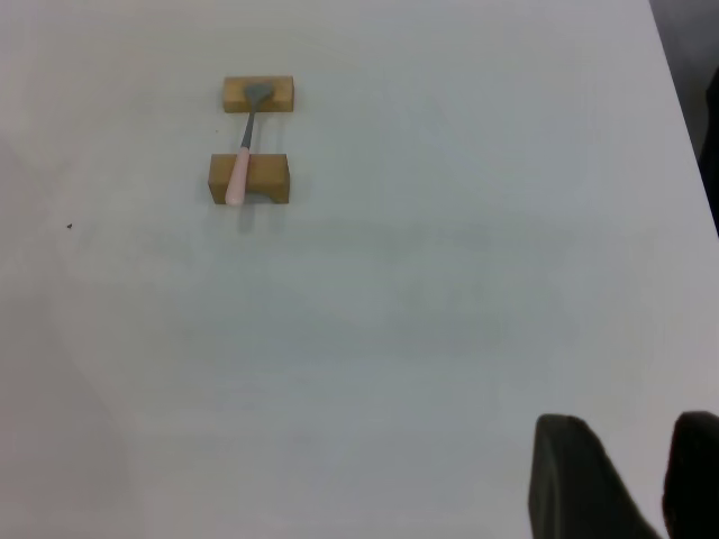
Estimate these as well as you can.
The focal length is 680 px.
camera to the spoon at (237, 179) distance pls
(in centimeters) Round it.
52 centimeters from the camera.
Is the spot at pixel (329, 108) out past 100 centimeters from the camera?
no
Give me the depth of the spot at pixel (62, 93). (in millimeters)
Estimated at 626 millimeters.
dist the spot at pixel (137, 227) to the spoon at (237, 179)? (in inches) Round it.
4 inches
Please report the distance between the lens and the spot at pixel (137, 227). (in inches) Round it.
The spot at pixel (137, 227) sits about 22 inches away.
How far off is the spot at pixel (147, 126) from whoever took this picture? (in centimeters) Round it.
The spot at pixel (147, 126) sits about 61 centimeters away.
